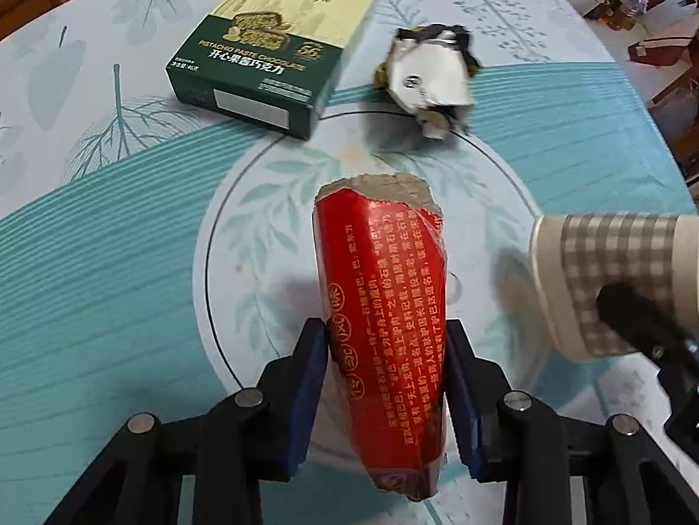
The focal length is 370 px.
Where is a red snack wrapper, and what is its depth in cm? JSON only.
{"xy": [385, 306], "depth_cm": 9.4}
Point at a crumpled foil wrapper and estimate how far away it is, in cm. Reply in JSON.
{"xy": [430, 78], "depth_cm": 16.8}
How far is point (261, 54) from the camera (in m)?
0.170
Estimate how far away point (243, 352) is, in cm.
15.6
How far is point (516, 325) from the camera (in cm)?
18.7
